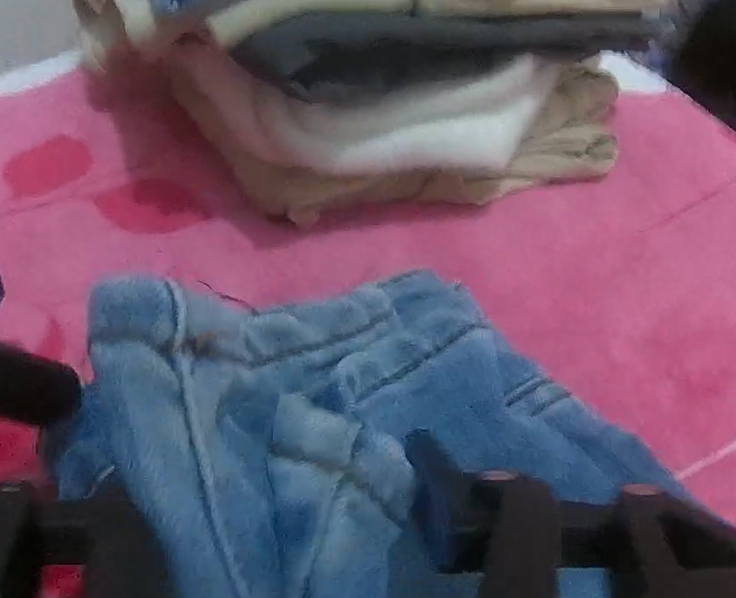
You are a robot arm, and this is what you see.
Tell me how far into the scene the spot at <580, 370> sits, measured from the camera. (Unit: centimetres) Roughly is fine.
Around 23 cm.
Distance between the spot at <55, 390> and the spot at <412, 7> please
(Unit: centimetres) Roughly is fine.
Just about 19 cm.
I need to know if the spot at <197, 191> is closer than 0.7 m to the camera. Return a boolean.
True
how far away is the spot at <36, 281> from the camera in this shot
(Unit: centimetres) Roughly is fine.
24 cm.
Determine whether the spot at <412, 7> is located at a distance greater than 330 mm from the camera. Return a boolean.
False
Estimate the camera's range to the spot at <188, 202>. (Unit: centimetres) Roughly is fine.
The depth is 29 cm.
